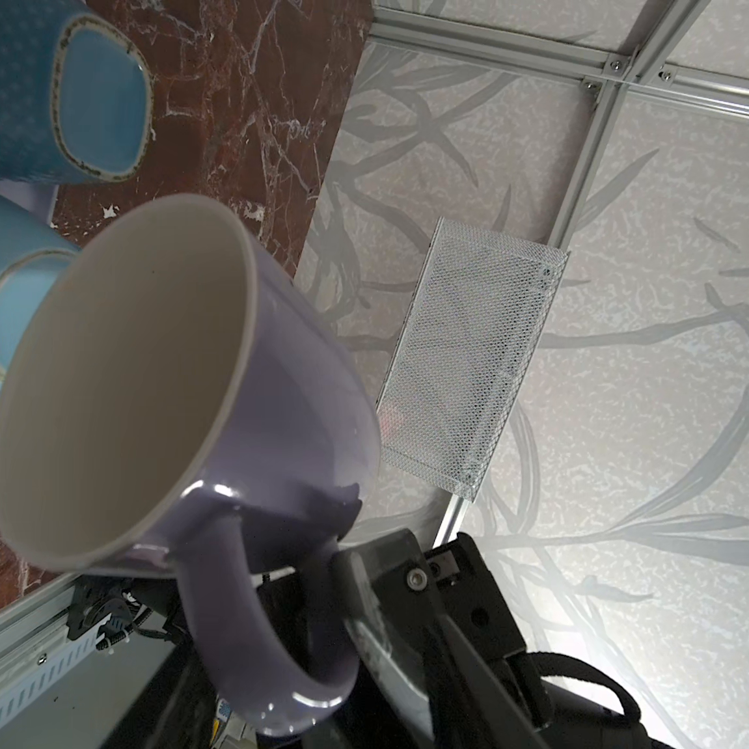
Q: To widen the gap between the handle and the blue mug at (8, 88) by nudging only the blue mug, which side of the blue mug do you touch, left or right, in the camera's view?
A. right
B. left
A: A
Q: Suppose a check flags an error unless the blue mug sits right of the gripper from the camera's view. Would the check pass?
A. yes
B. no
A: B
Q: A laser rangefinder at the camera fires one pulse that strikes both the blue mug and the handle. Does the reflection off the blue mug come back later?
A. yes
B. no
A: A
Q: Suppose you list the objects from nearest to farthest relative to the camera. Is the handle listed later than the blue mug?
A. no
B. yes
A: A
